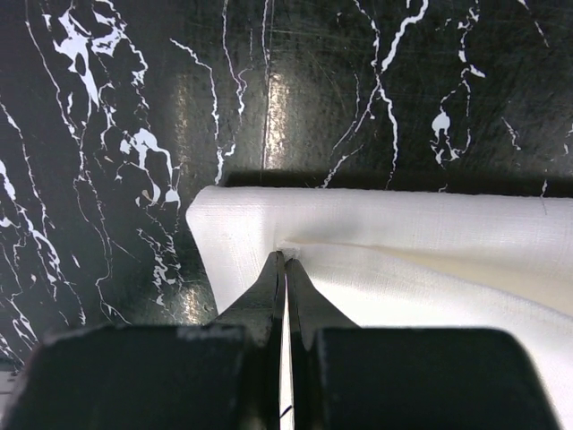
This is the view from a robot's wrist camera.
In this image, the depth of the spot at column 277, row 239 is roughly 15.5 cm.
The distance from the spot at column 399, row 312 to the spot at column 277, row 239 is 6.3 cm.
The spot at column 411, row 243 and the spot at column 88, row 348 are 12.6 cm apart.
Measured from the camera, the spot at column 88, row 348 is 3.2 cm away.
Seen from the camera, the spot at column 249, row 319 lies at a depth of 8.1 cm.
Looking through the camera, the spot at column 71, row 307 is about 26.8 cm away.
